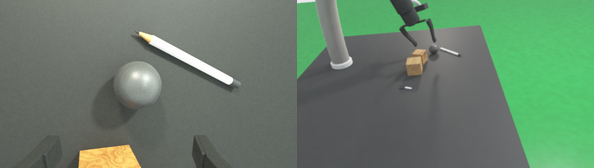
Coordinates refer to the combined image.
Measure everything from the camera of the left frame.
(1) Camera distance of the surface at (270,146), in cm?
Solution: 26.1
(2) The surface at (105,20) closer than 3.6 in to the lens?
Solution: no
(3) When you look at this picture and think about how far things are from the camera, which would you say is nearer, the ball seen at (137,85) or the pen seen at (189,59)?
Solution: ball
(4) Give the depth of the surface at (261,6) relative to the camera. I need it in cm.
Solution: 23.2
